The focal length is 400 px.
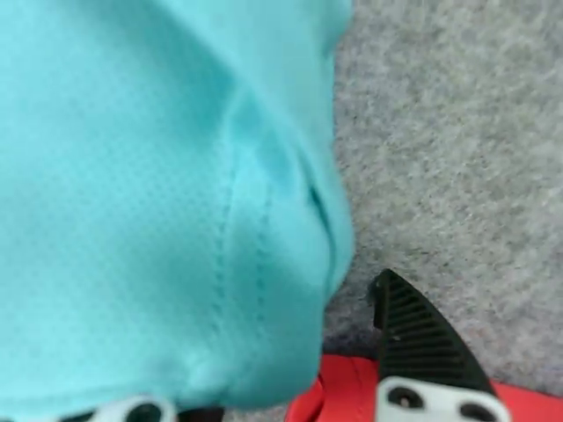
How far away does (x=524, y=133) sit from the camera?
10.7 cm

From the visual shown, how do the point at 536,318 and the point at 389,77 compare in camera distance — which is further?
the point at 536,318

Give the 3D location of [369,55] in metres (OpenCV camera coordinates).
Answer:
(0.024, -0.038, 0.100)

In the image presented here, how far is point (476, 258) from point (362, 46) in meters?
0.069

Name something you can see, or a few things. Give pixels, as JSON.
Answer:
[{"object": "red shirt", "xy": [339, 395]}]

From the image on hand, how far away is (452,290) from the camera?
121 millimetres

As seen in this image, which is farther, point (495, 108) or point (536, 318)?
point (536, 318)

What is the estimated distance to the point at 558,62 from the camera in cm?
10.1

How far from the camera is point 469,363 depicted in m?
0.081

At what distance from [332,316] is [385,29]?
0.270 feet

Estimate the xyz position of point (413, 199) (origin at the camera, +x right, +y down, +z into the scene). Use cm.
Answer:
(3.9, -0.2, 11.2)

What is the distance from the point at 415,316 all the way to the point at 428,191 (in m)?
0.035

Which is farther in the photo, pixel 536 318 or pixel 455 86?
pixel 536 318

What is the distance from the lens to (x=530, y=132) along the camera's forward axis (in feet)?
0.349

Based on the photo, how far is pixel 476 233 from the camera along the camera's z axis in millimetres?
115

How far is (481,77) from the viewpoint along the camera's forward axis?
102mm

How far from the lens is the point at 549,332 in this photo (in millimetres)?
127
